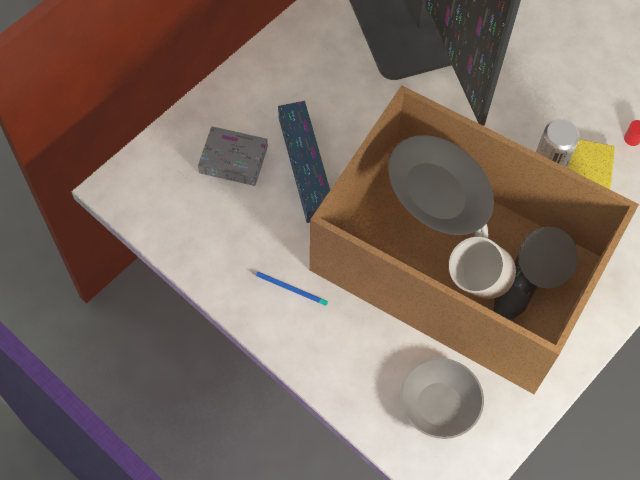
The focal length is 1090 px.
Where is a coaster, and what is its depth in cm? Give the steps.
Pixel: (548, 257)
Endpoints: (526, 278), (569, 236)
Size in the image = sqrt((569 - 526)^2 + (278 - 236)^2) = 60 px
Physical size ≈ 8.9 cm
Distance = focal length * physical size / size in the image = 1090 * 8.9 / 60 = 161.7 cm
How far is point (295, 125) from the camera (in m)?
1.728
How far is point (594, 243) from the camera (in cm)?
165.4
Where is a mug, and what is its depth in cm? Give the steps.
Pixel: (482, 266)
Endpoints: (462, 242), (501, 294)
Size in the image = sqrt((501 - 462)^2 + (294 - 242)^2) = 65 px
Physical size ≈ 9.3 cm
Distance = focal length * physical size / size in the image = 1090 * 9.3 / 65 = 156.0 cm
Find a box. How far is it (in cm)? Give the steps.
Pixel: (233, 156)
Endpoints: (203, 149), (262, 162)
Size in the image = sqrt((262 - 203)^2 + (162 - 149)^2) = 60 px
Physical size ≈ 9.5 cm
Distance = focal length * physical size / size in the image = 1090 * 9.5 / 60 = 172.6 cm
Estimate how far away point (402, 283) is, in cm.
151.4
